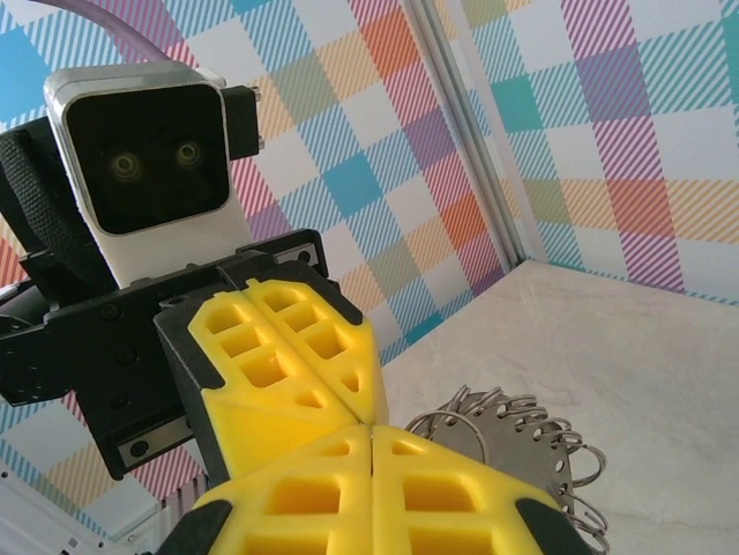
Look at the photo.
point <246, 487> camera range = 6.8cm
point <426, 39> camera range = 77.9cm
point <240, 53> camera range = 67.9cm
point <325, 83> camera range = 73.9cm
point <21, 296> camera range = 25.8cm
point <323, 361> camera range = 11.7cm
